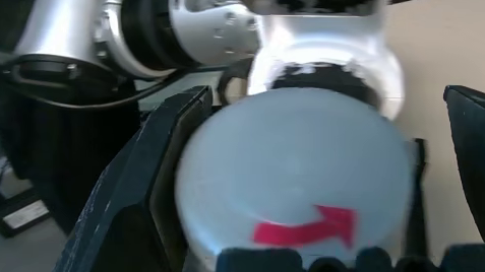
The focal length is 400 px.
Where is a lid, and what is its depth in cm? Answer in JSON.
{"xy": [294, 170], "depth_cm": 9.0}
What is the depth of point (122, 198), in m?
0.076
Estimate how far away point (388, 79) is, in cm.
17.3
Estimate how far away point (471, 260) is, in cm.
5.9
